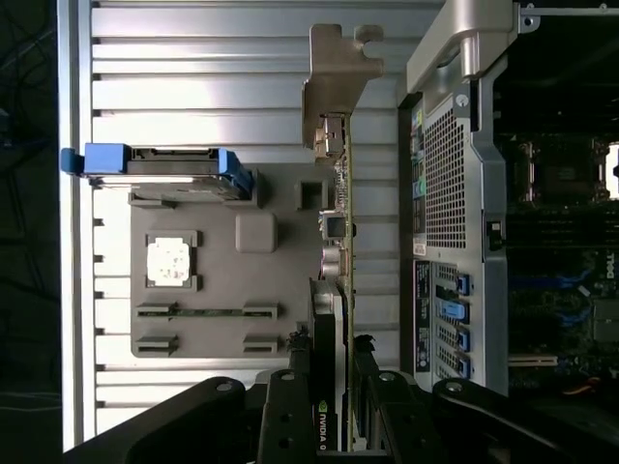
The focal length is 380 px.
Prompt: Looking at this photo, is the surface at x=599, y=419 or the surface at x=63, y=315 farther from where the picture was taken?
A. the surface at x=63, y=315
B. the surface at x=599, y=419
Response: A

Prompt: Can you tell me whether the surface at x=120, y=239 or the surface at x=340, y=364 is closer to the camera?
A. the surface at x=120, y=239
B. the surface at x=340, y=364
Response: B

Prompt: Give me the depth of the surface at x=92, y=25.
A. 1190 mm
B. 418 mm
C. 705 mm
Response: B

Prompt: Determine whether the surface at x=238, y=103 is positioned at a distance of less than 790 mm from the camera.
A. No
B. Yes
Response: B

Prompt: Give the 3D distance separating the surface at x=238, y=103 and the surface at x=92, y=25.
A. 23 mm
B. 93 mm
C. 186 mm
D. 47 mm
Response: C

